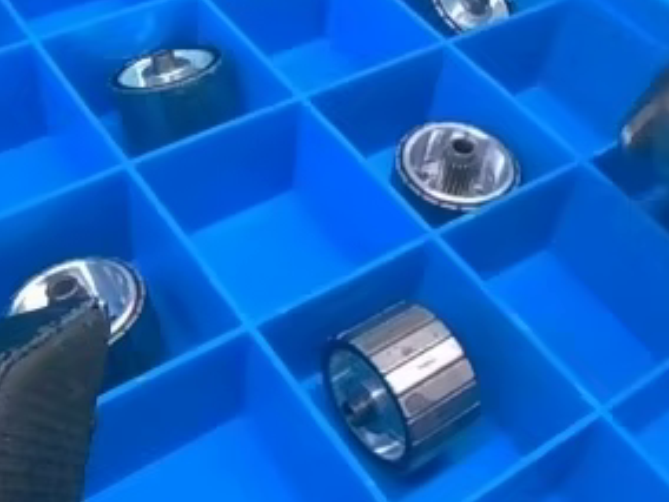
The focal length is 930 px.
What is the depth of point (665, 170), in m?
0.215
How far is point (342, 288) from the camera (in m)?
0.213
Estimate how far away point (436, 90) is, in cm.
27.8
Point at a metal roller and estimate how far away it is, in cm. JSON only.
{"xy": [401, 385], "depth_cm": 19.7}
